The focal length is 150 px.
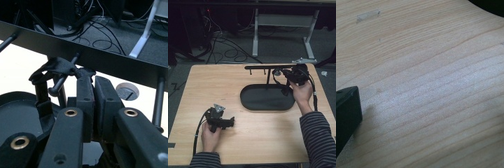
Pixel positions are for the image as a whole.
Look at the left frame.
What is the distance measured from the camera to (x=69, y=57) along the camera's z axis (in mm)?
124

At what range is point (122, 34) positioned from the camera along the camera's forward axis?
1609mm

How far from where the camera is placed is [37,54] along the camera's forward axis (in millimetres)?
414

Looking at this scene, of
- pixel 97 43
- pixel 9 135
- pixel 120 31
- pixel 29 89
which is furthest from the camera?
pixel 120 31

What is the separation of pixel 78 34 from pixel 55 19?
0.288m

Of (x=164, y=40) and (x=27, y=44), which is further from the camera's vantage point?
(x=164, y=40)

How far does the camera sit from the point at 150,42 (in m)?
1.526

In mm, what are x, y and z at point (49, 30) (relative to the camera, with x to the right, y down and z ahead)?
(-321, -496, 1396)

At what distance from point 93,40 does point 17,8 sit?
76.0 cm

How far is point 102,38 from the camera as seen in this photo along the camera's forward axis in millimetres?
1570

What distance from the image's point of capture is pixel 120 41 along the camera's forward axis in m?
1.528

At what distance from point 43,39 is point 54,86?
5.8 cm

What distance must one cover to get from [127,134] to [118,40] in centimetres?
157.5

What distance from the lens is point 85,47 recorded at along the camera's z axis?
11.8cm

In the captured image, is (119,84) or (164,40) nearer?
(119,84)

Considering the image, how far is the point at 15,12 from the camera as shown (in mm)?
1361

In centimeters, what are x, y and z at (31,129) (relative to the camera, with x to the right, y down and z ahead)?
(-9.5, 8.2, 27.4)
